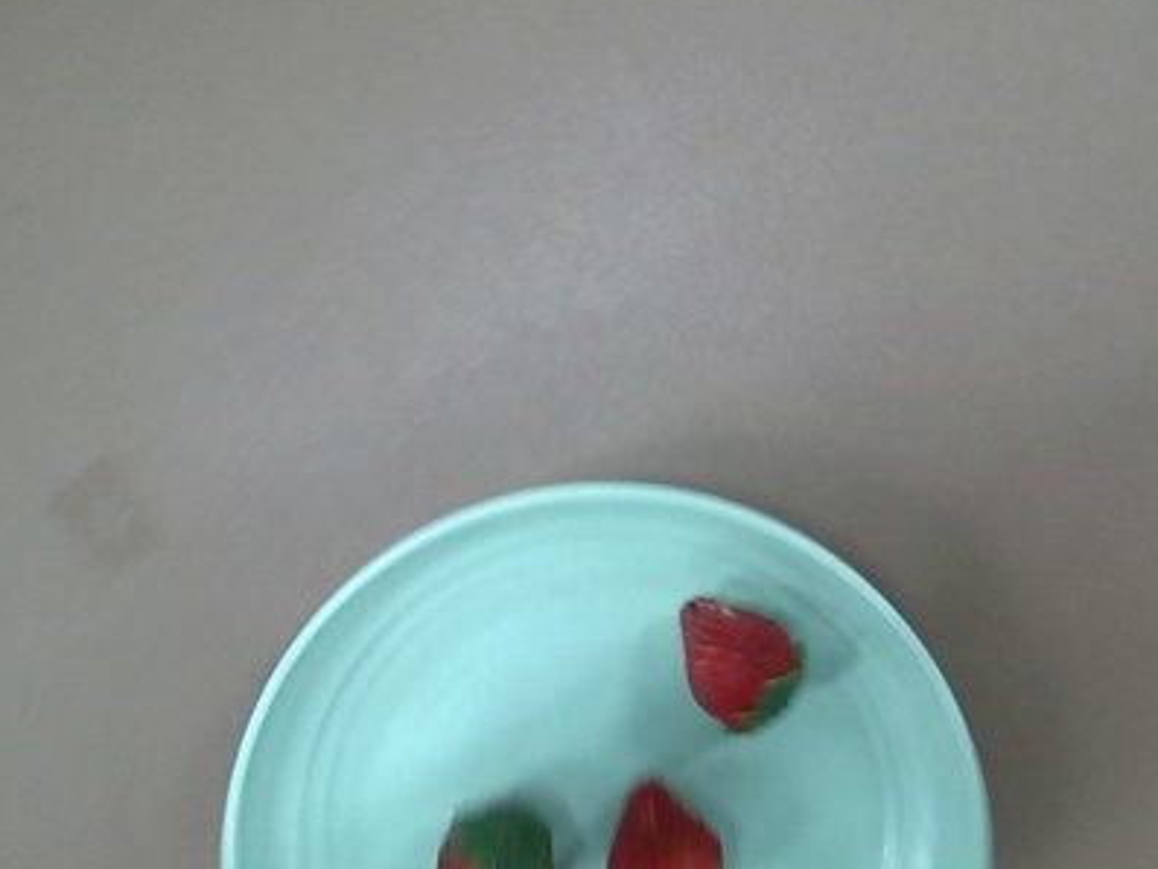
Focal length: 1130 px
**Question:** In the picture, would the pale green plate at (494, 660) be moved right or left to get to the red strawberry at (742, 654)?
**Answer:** right

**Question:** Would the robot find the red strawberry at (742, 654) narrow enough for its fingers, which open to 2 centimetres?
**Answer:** no

